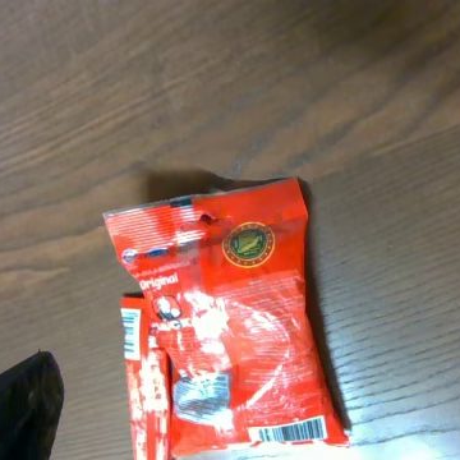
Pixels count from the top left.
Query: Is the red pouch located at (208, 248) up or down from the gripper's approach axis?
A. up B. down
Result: B.
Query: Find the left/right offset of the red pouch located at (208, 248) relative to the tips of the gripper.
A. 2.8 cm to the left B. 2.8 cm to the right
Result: A.
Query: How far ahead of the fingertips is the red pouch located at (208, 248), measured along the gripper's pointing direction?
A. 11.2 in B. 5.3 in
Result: B.
